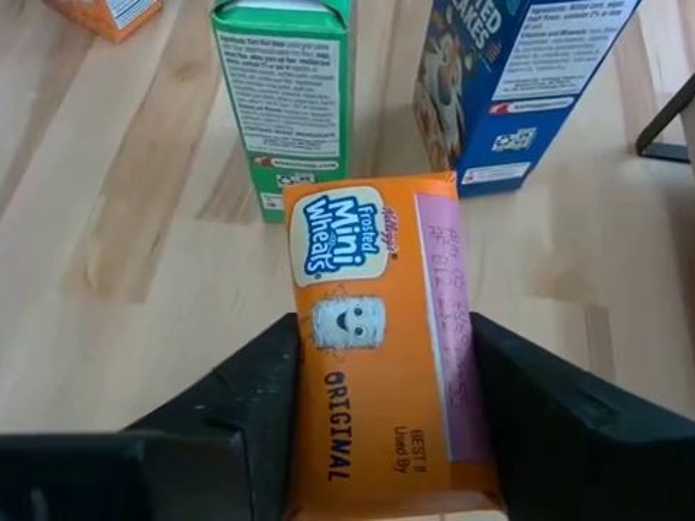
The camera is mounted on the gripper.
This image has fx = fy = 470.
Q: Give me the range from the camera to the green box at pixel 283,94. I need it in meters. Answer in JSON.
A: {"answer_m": 0.16}
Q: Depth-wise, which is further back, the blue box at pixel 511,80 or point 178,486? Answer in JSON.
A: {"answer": "blue box at pixel 511,80"}
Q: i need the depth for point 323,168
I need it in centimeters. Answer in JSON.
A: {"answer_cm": 19}
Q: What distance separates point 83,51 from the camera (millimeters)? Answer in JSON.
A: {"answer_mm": 292}
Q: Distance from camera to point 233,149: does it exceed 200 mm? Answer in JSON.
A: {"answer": true}
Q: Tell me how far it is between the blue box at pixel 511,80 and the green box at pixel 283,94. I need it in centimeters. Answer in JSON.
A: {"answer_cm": 9}
